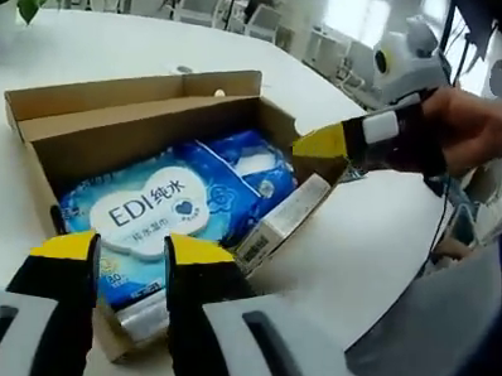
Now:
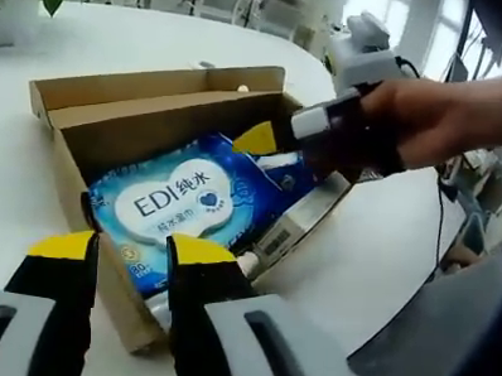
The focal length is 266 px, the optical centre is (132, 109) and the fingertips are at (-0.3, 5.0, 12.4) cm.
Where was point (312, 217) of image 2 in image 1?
[291, 222]
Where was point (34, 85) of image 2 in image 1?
[9, 95]
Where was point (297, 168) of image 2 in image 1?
[275, 173]
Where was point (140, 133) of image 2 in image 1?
[114, 142]
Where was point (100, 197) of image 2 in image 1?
[75, 207]
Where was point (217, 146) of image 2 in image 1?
[193, 154]
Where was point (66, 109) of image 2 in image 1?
[38, 119]
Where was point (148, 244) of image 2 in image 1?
[123, 253]
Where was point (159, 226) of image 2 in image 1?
[134, 236]
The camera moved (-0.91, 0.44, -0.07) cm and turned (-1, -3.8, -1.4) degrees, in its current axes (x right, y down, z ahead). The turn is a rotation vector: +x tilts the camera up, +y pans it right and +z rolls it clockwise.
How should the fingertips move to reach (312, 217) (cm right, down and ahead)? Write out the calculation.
Same point in image 1: (291, 222)
Lens distortion: too large to triangulate
Depth by eye ≈ 17.1 cm
Right of the camera ≈ 15.0 cm
Down from the camera ≈ 9.0 cm
Offset = (right, down, depth) - fingertips = (15.0, 9.0, 17.1) - (-0.3, 5.0, 12.4) = (15.3, 4.0, 4.7) cm
If I closed now, would that point be between the fingertips? no
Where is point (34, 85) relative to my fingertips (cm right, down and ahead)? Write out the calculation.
Same point in image 1: (9, 95)
Lens distortion: small
Corrected for the turn = (9, 95) rotated by (1, 3.8, 1.4) degrees = (30, 88)
Parallax in x = 30 - 34 = -4 px, too small to triangulate
Depth by eye ≈ 29.7 cm
Right of the camera ≈ -11.5 cm
Down from the camera ≈ -2.9 cm
Offset = (right, down, depth) - fingertips = (-11.5, -2.9, 29.7) - (-0.3, 5.0, 12.4) = (-11.2, -7.9, 17.3) cm
If I closed now, would that point be between the fingertips? no
